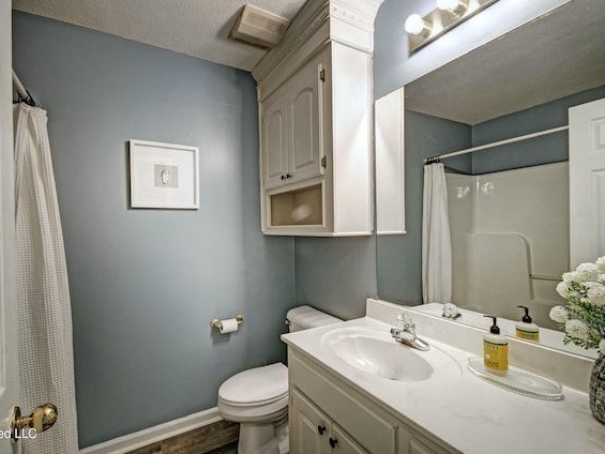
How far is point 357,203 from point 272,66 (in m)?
1.02

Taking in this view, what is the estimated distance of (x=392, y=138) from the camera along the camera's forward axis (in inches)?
55.0

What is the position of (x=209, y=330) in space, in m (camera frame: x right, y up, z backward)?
(-0.61, -0.67, -1.84)

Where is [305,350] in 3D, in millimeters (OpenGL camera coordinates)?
(8, -480, -1120)

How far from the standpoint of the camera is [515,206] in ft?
3.29

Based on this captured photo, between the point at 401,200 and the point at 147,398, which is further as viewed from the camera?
the point at 147,398

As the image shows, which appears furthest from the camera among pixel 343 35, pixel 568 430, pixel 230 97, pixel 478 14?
pixel 230 97

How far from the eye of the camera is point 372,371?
1.22 meters

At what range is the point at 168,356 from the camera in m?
1.71

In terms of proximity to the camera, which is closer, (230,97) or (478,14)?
(478,14)

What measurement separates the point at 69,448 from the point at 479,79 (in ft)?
7.49

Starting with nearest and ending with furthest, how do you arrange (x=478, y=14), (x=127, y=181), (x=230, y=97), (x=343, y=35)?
(x=478, y=14)
(x=343, y=35)
(x=127, y=181)
(x=230, y=97)

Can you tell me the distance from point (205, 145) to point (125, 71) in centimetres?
58

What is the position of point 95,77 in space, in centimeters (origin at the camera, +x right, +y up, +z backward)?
(-114, 82, -152)

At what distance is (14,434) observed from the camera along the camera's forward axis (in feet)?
1.82

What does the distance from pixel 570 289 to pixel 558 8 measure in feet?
2.65

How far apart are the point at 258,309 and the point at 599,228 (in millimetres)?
1738

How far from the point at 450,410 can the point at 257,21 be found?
1820 millimetres

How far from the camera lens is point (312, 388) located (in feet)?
3.62

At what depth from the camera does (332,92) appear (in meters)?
1.34

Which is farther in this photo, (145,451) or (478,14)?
(145,451)

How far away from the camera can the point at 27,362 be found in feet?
3.83

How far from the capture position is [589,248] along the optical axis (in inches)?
33.5
